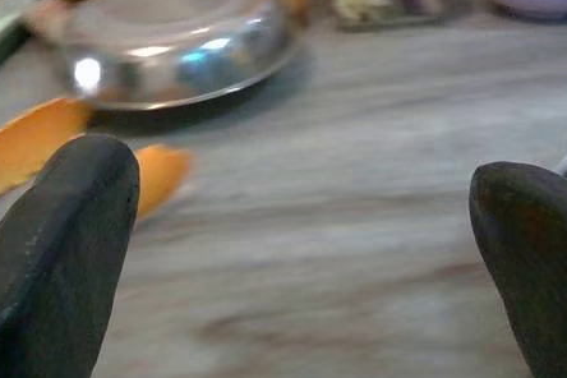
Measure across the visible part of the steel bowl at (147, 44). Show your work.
Actual span ≈ 14.6 cm
Edge pixels: (61, 59), (286, 21)
Apparent span = √((286 − 61)² + (59 − 21)²) = 228 px
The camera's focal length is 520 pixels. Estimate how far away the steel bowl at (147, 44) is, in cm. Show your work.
Depth = focal length × actual span / apparent span = 520 × 14.6 / 228 = 33.3 cm
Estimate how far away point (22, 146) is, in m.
0.277
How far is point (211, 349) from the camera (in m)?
0.177
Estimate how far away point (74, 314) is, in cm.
6.9
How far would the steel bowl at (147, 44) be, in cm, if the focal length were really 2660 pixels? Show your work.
Depth = focal length × actual span / apparent span = 2660 × 14.6 / 228 = 170.3 cm
